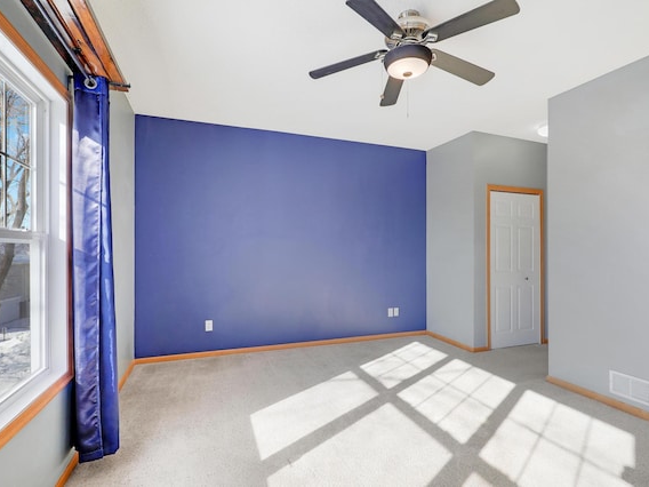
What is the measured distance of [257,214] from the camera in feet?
13.0

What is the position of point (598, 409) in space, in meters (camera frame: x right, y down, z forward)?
(2.10, 1.28, 2.53)

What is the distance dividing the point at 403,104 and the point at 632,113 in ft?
5.83

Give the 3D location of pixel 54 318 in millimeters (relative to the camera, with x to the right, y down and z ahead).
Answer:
(-1481, 410, 1795)

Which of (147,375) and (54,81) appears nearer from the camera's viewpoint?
(54,81)

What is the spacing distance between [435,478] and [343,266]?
2.78 metres

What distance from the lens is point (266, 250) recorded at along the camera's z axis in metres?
4.00

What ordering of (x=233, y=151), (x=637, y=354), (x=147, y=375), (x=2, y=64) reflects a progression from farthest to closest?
(x=233, y=151) > (x=147, y=375) > (x=637, y=354) > (x=2, y=64)

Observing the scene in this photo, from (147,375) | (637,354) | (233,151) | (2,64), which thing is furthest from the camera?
(233,151)

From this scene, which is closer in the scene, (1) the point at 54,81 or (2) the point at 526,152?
(1) the point at 54,81

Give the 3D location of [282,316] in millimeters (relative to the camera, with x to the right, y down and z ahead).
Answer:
(-515, 891, 4041)

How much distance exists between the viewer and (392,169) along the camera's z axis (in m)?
4.64

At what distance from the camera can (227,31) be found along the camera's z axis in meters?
2.15

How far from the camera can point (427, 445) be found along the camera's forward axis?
2.05 metres

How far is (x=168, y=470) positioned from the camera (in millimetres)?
1832

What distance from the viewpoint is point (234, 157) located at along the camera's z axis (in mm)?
3878

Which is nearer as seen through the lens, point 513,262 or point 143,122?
point 143,122

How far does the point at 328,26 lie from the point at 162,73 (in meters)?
1.46

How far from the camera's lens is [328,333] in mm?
4247

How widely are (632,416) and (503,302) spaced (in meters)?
1.79

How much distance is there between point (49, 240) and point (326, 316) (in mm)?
3036

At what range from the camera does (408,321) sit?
4.66 metres

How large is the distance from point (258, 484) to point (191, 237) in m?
2.66
